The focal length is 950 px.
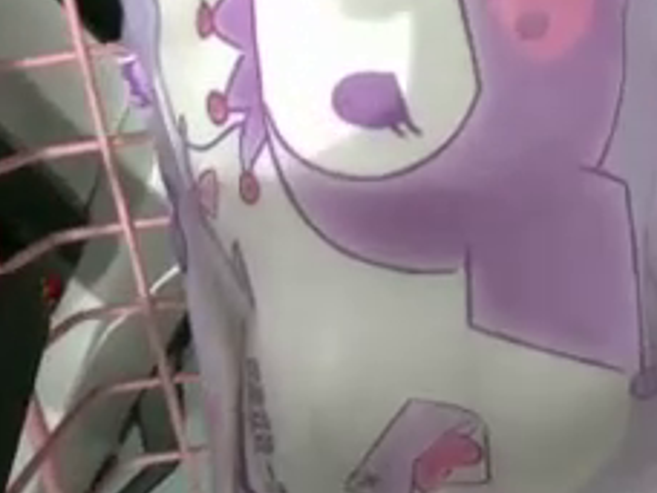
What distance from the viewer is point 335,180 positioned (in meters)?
0.121

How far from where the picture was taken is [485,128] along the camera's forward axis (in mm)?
118

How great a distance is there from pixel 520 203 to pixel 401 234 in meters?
0.015

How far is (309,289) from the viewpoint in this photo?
4.95 inches

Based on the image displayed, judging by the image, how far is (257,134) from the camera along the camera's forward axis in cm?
12.3

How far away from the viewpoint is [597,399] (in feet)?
0.432

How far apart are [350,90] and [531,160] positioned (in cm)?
2.4

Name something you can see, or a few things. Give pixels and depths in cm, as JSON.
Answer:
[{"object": "soft pack", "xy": [422, 131], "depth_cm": 11.8}]

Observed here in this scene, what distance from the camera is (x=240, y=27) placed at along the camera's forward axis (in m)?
0.121

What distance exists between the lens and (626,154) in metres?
0.125

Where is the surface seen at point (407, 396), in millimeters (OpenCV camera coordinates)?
(10, 21, 129)

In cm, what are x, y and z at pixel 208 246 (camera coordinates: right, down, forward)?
(-1.7, 0.0, 13.5)

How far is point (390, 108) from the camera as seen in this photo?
118 mm

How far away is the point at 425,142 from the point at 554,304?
0.091 ft

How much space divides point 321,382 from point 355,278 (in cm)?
1.6
